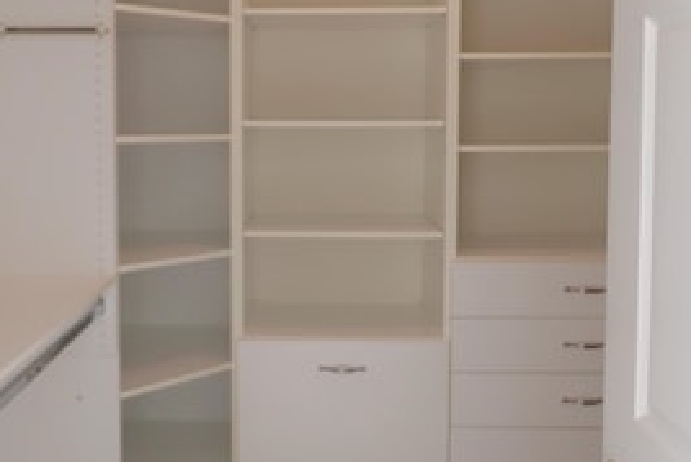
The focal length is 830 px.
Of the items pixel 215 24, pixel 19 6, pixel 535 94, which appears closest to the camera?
pixel 19 6

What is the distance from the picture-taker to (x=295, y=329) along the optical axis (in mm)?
2552

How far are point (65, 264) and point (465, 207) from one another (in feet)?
4.43

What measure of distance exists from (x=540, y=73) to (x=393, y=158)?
559 millimetres

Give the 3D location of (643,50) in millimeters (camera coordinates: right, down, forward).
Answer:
(429, -266, 1234)

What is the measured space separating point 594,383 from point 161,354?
1268 mm

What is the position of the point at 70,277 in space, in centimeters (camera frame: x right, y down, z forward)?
(-70, 11, 208)

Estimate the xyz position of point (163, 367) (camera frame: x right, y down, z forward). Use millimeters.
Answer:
(-531, 390, 2412)

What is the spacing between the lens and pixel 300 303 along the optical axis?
9.33ft

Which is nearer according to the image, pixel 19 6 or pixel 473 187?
pixel 19 6

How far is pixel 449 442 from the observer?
99.2 inches

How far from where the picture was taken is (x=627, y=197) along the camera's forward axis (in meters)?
1.30

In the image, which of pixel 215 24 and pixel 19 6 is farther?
pixel 215 24

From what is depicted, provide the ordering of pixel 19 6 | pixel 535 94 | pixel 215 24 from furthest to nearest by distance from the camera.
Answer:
pixel 535 94 > pixel 215 24 > pixel 19 6

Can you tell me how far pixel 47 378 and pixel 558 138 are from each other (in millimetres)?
1761

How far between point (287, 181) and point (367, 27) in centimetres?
58

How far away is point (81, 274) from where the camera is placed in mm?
2098

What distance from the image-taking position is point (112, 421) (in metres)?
2.17

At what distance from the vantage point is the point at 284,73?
2.76m

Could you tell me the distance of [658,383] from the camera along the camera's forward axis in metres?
1.21

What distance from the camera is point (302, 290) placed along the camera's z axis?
113 inches

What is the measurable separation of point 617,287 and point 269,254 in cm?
164
